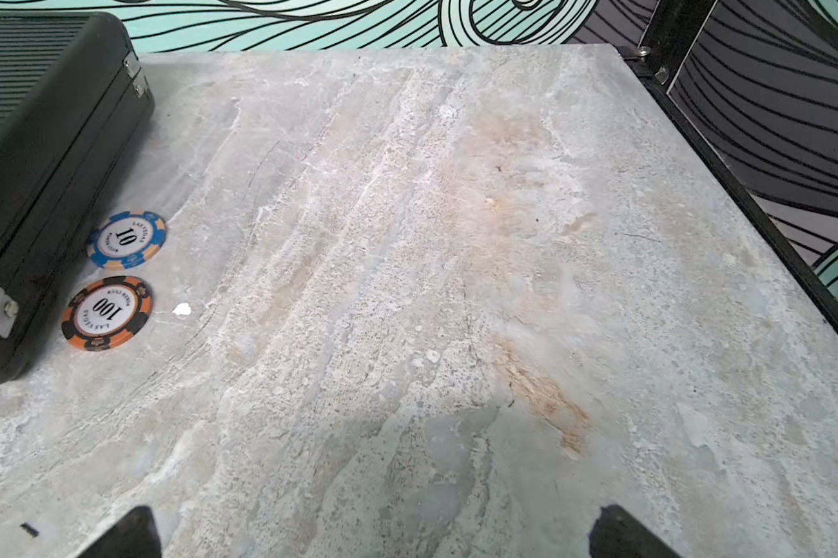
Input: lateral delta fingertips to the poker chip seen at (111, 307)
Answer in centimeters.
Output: left: 12.3 cm
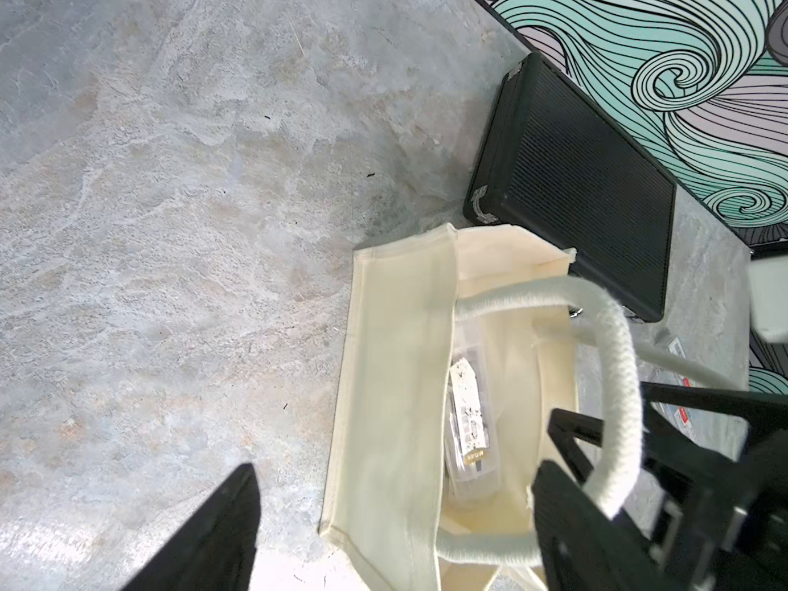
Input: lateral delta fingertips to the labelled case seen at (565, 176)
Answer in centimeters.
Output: right: 20.1 cm
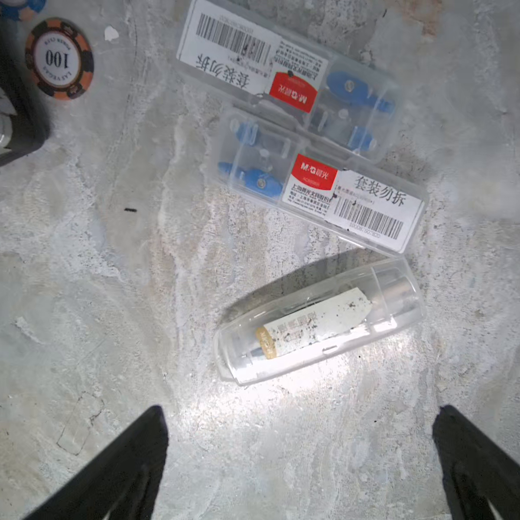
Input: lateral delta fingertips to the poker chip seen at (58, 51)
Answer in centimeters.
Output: left: 14.1 cm
